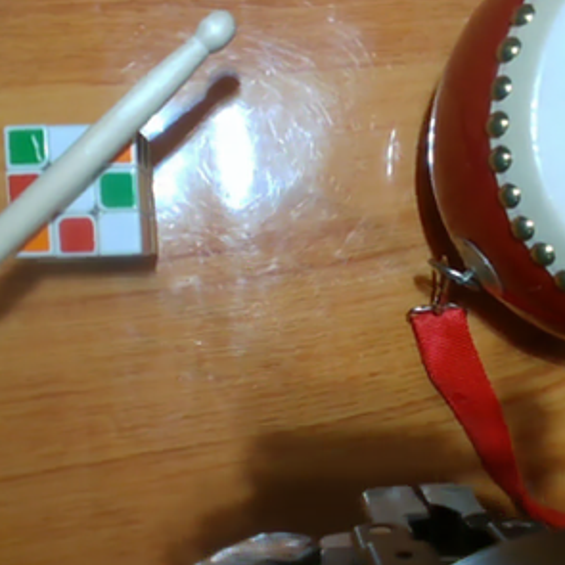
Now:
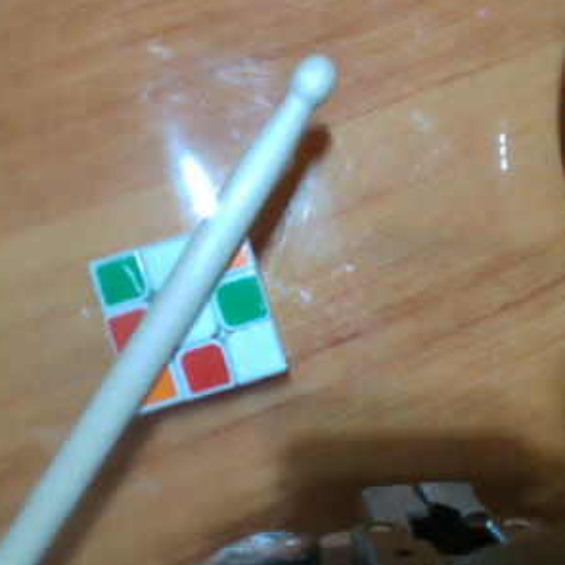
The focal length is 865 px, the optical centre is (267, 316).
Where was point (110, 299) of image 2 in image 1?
[13, 159]
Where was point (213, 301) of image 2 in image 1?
[96, 184]
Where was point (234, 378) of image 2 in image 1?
[97, 249]
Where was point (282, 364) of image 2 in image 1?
[139, 249]
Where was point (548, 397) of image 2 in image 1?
[356, 341]
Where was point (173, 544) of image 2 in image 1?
[27, 379]
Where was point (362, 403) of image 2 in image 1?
[208, 307]
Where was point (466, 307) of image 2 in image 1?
[311, 252]
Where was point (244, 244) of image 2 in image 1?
[132, 145]
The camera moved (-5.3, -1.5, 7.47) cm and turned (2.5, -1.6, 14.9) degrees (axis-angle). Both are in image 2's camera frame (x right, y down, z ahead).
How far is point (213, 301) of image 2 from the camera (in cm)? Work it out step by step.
Match in image 1: (96, 184)
Lens distortion: small
Without the rotation = (96, 184) rotated by (-2.5, 1.6, -14.9) degrees = (98, 267)
Shift in x = 98 - 213 = -115 px
Pixels from centre = 98 - 267 = -169 px
Depth = (focal length × move right - pixels from centre × move ahead) / shift = (865 × (-5.3) - (-169) × 7.47) / (-115) = (-4584.5 - (-1262.43)) / (-115) = -3322.07 / (-115) = 28.9 cm
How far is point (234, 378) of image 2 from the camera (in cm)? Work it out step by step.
Match in image 1: (97, 249)
Lens distortion: small
Without the rotation = (97, 249) rotated by (-2.5, 1.6, -14.9) degrees = (115, 329)
Shift in x = 115 - 234 = -119 px
Pixels from centre = 115 - 267 = -152 px
Depth = (focal length × move right - pixels from centre × move ahead) / shift = (865 × (-5.3) - (-152) × 7.47) / (-119) = (-4584.5 - (-1135.44)) / (-119) = -3449.06 / (-119) = 29.0 cm
